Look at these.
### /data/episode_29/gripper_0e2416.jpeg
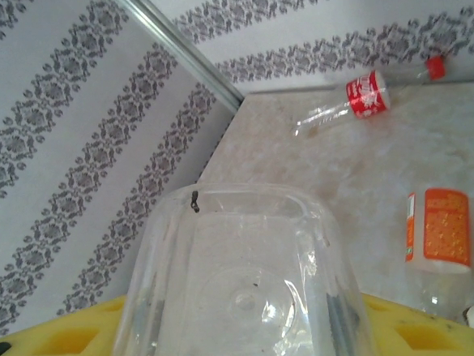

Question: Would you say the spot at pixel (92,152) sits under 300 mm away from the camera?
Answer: No.

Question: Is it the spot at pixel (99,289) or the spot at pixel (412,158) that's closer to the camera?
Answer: The spot at pixel (412,158).

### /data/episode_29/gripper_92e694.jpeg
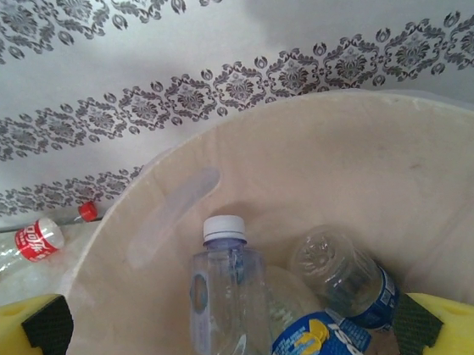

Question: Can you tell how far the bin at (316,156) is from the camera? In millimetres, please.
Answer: 241 mm.

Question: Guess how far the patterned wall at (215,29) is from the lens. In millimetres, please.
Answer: 319 mm.

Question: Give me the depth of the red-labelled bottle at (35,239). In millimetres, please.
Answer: 527 mm.

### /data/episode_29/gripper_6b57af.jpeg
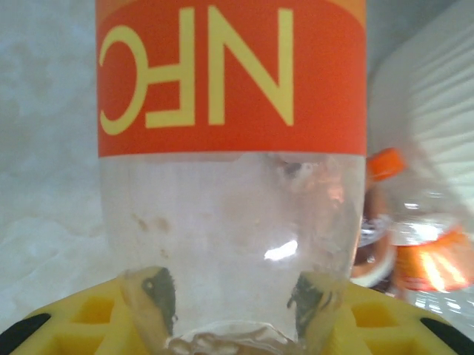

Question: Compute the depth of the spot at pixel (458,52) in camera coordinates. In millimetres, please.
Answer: 206 mm.

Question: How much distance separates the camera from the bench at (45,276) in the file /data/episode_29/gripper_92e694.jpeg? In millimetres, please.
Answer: 551 mm.

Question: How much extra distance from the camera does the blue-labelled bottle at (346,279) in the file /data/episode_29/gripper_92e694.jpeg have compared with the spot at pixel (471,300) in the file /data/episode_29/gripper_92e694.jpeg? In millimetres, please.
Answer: 64 mm.

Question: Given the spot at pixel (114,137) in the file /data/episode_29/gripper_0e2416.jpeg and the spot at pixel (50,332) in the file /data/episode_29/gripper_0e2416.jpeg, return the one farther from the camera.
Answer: The spot at pixel (114,137) in the file /data/episode_29/gripper_0e2416.jpeg.

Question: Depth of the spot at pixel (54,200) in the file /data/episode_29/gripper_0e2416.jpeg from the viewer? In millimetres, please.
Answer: 640 mm.

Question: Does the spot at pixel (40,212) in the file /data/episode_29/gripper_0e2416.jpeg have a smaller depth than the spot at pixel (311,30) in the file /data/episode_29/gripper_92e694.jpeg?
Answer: No.

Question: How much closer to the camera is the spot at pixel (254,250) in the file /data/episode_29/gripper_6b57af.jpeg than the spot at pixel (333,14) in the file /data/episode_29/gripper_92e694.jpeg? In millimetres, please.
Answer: 241 mm.

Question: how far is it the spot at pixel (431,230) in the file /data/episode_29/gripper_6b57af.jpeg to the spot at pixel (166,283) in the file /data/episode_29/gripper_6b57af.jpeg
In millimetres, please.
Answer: 224 mm.

